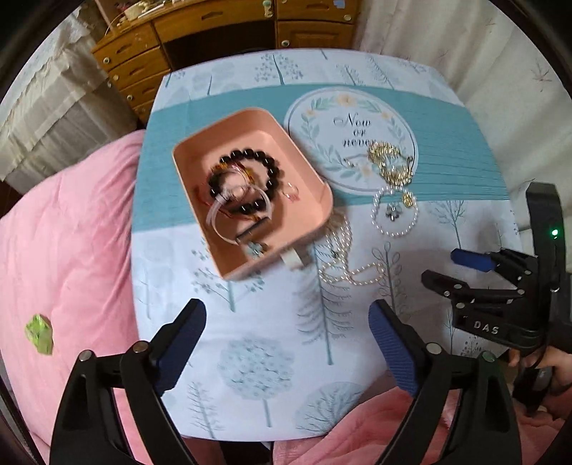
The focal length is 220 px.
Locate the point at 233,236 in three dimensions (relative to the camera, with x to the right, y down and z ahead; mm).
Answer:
(-58, -6, 247)

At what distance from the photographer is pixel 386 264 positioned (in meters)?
0.240

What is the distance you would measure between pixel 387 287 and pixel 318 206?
12.5 cm

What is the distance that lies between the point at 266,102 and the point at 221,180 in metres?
0.150

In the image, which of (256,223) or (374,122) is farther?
(374,122)

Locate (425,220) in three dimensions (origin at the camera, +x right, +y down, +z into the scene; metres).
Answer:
(0.189, -0.030, 0.250)

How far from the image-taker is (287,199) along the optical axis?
25.5 centimetres

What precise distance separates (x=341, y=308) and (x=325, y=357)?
6.0cm

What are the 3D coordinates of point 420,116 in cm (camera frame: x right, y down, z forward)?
(24.1, -22.4, 28.8)

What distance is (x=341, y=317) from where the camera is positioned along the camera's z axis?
0.230m

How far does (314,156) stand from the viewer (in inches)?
10.59

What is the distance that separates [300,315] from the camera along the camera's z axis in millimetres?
232

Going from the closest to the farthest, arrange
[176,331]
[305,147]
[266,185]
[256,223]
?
[176,331], [256,223], [266,185], [305,147]

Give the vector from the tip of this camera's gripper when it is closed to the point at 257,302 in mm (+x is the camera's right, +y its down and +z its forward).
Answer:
(-30, 31, 105)

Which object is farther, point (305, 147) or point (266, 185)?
point (305, 147)

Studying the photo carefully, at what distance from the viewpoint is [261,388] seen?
0.215m

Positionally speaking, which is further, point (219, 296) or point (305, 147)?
point (305, 147)

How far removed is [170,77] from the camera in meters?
0.321

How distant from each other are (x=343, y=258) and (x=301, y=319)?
3.27 inches

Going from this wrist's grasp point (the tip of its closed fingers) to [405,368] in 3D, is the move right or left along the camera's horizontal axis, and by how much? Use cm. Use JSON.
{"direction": "right", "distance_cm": 4.9}

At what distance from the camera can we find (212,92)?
0.989ft

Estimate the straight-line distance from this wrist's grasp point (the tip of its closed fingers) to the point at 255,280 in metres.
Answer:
0.114

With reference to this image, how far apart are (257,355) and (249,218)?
156mm

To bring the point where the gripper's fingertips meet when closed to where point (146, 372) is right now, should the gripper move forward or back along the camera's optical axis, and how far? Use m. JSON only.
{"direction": "back", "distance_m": 0.071}

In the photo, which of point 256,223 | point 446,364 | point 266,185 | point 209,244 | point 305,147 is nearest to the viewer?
point 446,364

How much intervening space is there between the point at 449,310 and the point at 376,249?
14.2cm

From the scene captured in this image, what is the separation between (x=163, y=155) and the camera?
0.277 m
